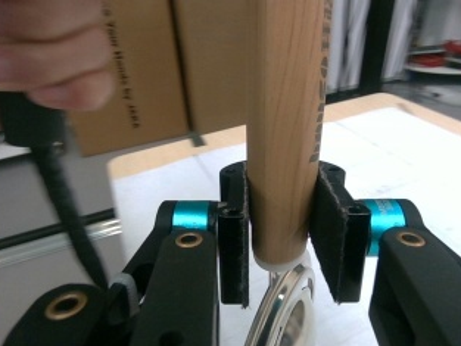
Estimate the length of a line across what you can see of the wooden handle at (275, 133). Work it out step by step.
Actual span ≈ 2.0 cm
Edges: (247, 132), (319, 136)
Span in pixels = √((319 - 247)² + (136 - 132)²) = 72 px
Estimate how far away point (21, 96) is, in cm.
13.6
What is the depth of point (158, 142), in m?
1.92
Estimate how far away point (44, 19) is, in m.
0.12
